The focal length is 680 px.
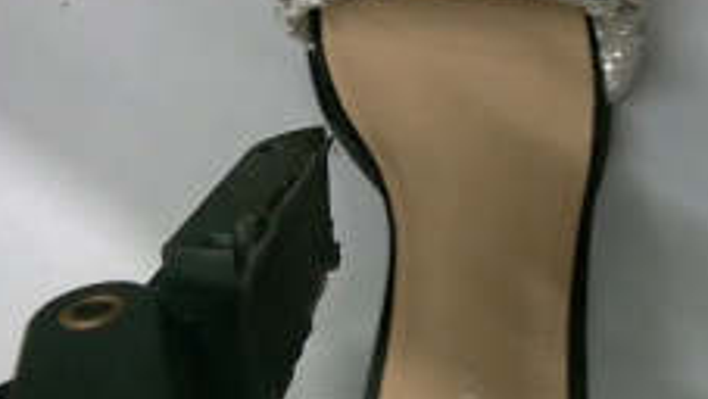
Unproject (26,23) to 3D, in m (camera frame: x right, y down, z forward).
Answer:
(-0.106, -0.059, 0.238)

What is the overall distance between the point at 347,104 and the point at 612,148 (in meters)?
0.078

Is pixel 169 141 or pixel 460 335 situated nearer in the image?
pixel 460 335

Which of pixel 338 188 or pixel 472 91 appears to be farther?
pixel 338 188

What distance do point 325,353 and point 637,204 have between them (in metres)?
0.100

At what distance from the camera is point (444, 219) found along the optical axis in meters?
0.172

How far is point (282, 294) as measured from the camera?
0.270 ft

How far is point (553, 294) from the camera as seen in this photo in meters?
0.157

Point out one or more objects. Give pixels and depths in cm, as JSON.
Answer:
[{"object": "table", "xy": [678, 201], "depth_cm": 18.3}]

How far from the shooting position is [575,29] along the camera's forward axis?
0.177 m

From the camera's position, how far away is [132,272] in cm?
22.1

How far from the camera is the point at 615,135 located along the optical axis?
0.620ft

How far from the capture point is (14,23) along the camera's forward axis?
0.240 m

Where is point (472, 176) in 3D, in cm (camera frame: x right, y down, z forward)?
(3.1, -0.6, 17.6)

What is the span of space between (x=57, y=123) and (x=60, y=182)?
0.063ft

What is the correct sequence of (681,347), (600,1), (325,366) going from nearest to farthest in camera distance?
(600,1), (681,347), (325,366)

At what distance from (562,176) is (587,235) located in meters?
0.017

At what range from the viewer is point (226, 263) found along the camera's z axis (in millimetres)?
72
